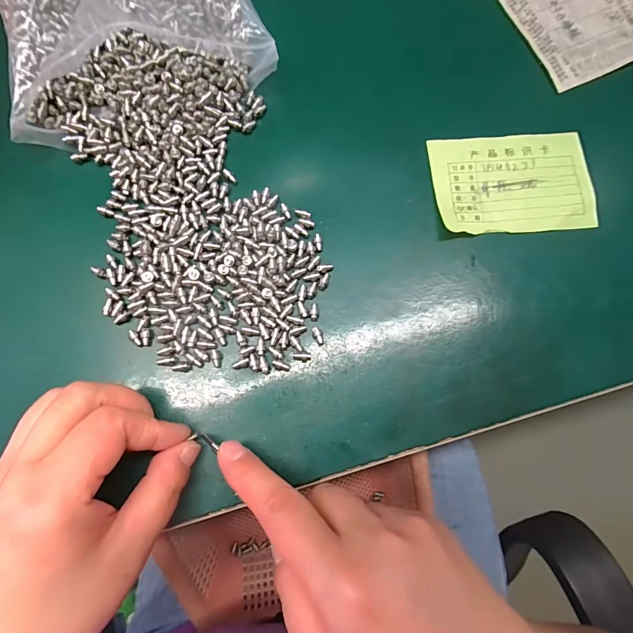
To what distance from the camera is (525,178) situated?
0.237 m

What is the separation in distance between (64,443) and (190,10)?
0.269 m

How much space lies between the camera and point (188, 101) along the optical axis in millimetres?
238

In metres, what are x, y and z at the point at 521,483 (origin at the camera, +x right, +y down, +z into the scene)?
(0.791, 0.646, 1.466)

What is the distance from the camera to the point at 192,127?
0.238 meters

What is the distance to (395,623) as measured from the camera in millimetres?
134

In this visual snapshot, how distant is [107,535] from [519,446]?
1.610m

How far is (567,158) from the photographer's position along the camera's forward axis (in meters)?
0.240

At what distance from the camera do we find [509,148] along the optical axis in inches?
9.49

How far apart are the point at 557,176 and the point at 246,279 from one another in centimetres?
20.3

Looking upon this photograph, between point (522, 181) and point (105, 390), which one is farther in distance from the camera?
point (522, 181)

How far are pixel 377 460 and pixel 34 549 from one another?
0.151 meters

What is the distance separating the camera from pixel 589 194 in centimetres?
23.3

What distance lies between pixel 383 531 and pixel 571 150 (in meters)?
0.251

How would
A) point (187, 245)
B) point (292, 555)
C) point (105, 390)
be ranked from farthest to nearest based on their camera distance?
point (187, 245), point (105, 390), point (292, 555)

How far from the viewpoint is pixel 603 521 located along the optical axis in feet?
3.755

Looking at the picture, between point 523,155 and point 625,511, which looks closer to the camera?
point 523,155

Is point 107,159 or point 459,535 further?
point 459,535

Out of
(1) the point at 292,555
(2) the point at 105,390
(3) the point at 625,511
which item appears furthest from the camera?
(3) the point at 625,511

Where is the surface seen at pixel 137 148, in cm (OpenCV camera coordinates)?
(-11.0, -10.4, 23.4)

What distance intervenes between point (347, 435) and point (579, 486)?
1.393 metres

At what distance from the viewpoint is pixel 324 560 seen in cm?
14.3

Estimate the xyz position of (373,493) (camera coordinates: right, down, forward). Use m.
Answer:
(0.058, 0.182, 0.391)
